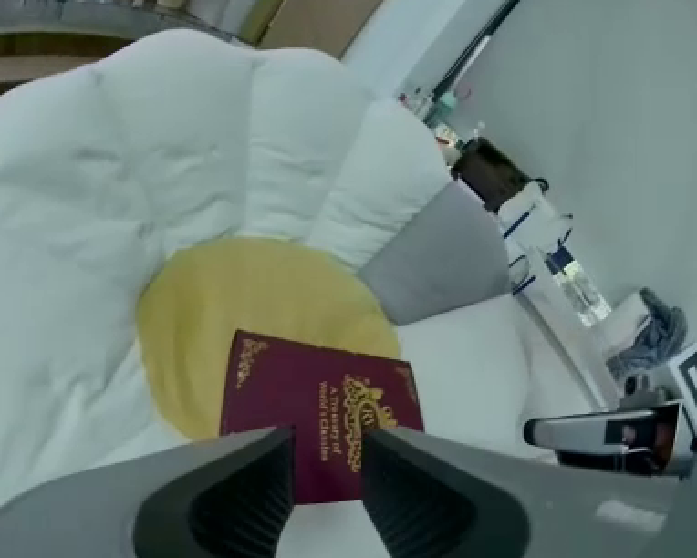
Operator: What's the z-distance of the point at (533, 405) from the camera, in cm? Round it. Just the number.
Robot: 74
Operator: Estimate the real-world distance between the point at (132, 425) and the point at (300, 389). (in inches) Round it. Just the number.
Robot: 6
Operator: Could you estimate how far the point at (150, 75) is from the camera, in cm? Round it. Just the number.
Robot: 26
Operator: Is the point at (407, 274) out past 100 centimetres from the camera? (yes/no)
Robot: No
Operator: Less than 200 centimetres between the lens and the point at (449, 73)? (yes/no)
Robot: Yes
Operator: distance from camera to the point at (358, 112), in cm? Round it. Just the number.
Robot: 50
